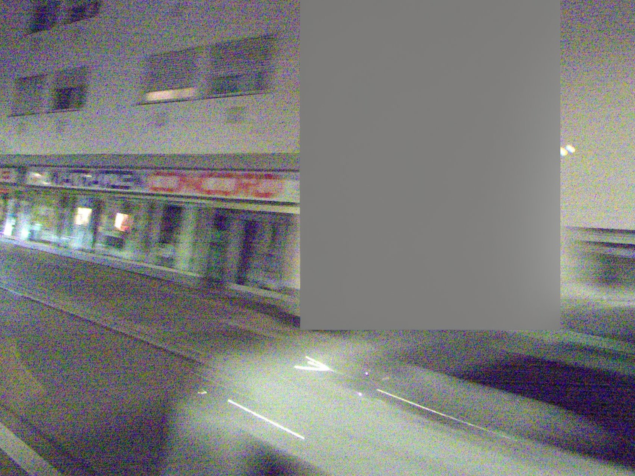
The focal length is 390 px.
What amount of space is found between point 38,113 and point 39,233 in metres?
4.62

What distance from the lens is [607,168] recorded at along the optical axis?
5.00 m

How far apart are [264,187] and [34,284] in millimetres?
5271

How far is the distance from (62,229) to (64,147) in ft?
12.2

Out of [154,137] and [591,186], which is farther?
[154,137]

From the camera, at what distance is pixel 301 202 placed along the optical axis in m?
9.59

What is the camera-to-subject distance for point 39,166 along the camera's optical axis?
15954 mm

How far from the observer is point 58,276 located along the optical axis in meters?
9.76

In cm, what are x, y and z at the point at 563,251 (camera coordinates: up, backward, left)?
(-18, -516, -334)

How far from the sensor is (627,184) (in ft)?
15.9

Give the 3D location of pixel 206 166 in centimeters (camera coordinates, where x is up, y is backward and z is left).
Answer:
(187, -1084, 301)

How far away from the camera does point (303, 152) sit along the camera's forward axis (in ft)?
26.3

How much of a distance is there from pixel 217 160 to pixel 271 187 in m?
1.46

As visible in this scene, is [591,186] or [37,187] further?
[37,187]

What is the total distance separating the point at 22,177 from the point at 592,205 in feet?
64.2

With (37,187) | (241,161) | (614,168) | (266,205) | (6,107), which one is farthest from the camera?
(37,187)

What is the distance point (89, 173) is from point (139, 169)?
229 centimetres

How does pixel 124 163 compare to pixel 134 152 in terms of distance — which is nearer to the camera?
pixel 134 152

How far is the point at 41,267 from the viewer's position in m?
10.9

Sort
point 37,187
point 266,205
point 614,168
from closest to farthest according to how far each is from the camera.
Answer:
point 614,168
point 266,205
point 37,187

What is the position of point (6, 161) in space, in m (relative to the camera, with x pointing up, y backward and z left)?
(2.78, -15.47, 11.75)

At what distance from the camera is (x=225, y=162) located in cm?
999

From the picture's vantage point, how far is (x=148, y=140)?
1065 centimetres
